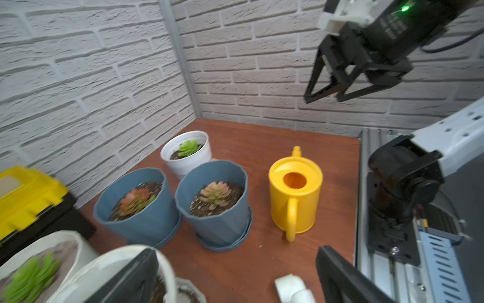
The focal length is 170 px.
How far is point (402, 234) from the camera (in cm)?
30.6
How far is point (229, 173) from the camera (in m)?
0.377
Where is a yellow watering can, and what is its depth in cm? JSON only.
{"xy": [295, 174], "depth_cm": 32.4}
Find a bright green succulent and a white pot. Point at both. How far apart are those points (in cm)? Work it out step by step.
Bright green succulent: at (189, 147), depth ≈ 46.9 cm
White pot: at (180, 166), depth ≈ 42.9 cm
Gap in the image plane ≈ 4.7 cm
Depth gap = 46.9 − 42.9 = 4.0 cm
Straight-line distance = √(gap in the image plane² + depth gap²) = √(4.7² + 4.0²) = 6.2 cm
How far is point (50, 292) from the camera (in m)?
0.240
